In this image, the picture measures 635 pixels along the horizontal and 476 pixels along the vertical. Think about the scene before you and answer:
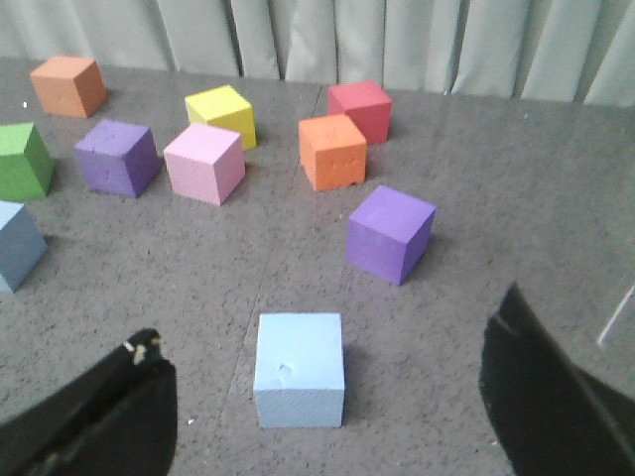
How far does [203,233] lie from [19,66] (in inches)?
20.16

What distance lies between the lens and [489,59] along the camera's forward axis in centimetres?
69.3

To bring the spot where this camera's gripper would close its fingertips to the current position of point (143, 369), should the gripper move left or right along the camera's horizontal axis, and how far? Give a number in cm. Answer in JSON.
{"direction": "left", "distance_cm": 3.8}

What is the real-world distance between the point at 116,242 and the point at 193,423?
0.714 ft

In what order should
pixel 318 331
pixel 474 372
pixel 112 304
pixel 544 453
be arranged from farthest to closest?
pixel 112 304
pixel 474 372
pixel 318 331
pixel 544 453

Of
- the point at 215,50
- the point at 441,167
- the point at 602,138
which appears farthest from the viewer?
the point at 215,50

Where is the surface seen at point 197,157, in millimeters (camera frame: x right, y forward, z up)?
(-121, 508, 72)

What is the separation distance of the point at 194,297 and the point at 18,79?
535 mm

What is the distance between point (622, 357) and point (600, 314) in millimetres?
43

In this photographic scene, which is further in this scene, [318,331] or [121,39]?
[121,39]

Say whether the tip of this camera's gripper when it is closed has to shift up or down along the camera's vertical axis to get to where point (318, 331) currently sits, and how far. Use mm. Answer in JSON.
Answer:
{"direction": "down", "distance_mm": 45}

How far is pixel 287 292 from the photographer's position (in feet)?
1.499

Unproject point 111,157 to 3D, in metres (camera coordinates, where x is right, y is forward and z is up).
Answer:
(-0.212, 0.513, 0.073)

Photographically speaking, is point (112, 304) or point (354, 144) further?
point (354, 144)

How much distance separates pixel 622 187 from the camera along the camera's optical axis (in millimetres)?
570

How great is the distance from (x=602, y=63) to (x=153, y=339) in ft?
2.482

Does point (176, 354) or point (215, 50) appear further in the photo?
point (215, 50)

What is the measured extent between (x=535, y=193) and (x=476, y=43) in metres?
0.248

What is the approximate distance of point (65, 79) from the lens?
0.630m

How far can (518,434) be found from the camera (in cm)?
9.9

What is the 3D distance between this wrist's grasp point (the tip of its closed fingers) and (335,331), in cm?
24.6

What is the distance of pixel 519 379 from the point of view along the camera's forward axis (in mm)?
97

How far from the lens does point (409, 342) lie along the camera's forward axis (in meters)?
0.419

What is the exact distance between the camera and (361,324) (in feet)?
1.416

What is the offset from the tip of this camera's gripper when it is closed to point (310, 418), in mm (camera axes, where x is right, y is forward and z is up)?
(-6, 240, -108)

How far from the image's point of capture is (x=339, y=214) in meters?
0.533

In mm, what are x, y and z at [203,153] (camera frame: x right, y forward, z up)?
(-116, 512, 77)
